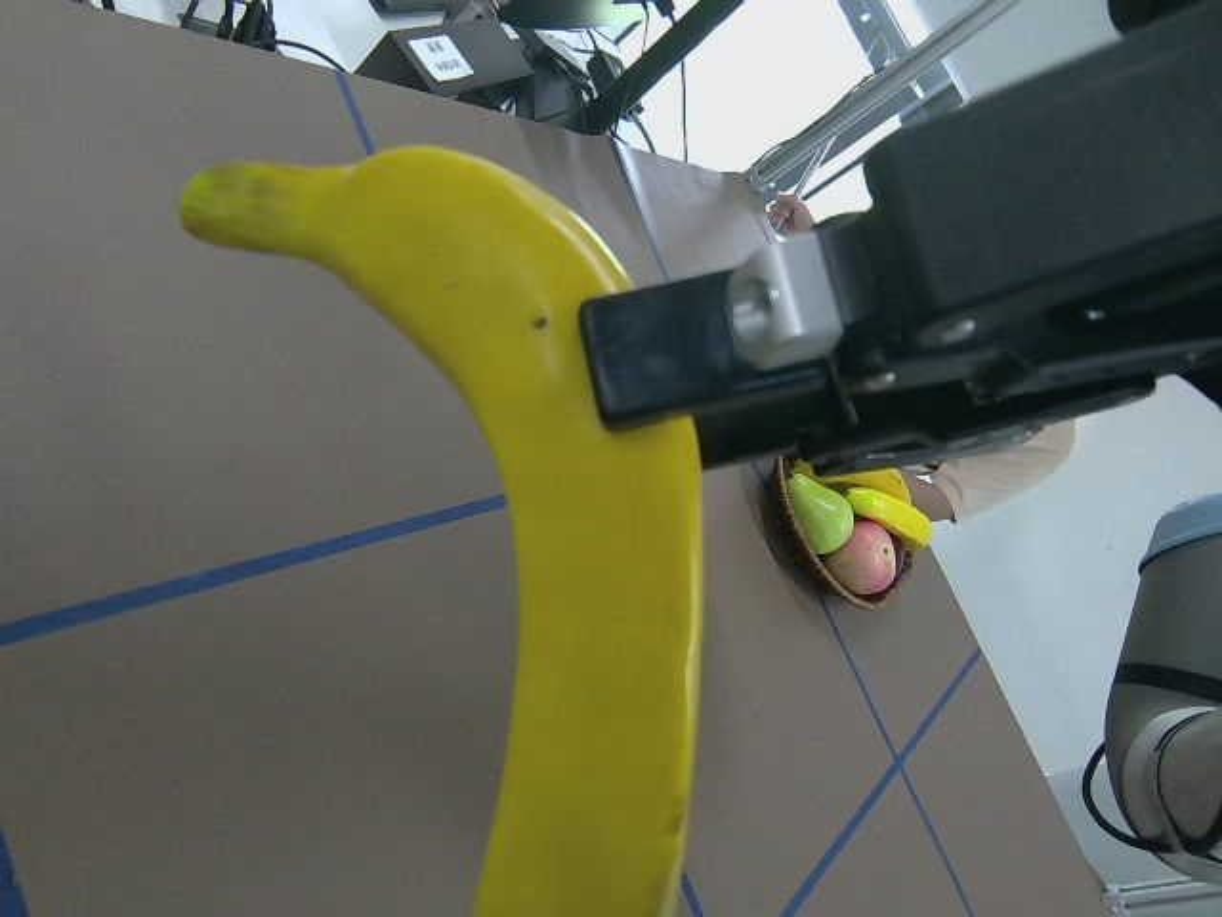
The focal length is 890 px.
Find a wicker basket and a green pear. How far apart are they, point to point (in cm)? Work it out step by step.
Wicker basket: at (804, 554), depth: about 96.5 cm
Green pear: at (825, 514), depth: about 94.9 cm
Gap in the image plane: about 4.9 cm
Depth gap = 96.5 - 94.9 = 1.6 cm
Straight-line distance = sqrt(gap in the image plane^2 + depth gap^2) = sqrt(4.9^2 + 1.6^2) = 5.2 cm
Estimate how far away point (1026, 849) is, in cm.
113.8
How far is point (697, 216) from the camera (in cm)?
119.4
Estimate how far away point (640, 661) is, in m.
0.159
